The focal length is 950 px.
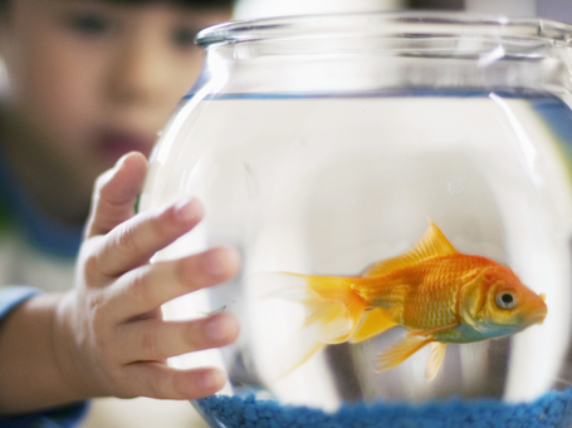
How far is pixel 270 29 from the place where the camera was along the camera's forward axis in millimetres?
498

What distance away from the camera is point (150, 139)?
1.18m

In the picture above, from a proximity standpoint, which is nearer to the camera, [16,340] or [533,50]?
[533,50]

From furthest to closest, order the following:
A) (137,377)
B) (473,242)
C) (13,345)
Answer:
(13,345) → (137,377) → (473,242)

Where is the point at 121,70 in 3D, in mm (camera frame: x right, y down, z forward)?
(-199, -173, 1141)

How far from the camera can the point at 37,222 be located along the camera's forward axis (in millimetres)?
1292

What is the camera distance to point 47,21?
3.83ft

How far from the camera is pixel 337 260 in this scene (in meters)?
0.45

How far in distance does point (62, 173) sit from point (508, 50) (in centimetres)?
94

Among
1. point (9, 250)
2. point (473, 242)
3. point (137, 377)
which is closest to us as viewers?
point (473, 242)

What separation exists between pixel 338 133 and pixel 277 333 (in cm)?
10

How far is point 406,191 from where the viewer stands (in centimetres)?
45

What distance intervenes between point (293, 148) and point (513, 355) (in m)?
0.14

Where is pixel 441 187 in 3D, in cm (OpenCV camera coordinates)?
(7, -1, 45)

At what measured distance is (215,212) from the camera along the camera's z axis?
1.60 feet

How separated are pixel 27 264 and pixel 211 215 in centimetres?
85

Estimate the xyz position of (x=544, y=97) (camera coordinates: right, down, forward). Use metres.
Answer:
(0.14, -0.06, 0.52)

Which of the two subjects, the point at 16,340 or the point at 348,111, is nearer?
the point at 348,111

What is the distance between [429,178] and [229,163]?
0.34 feet

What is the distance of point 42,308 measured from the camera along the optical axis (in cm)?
64

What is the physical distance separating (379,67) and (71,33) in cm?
75

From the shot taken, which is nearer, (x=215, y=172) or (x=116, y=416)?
(x=215, y=172)

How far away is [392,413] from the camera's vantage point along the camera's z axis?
452 mm
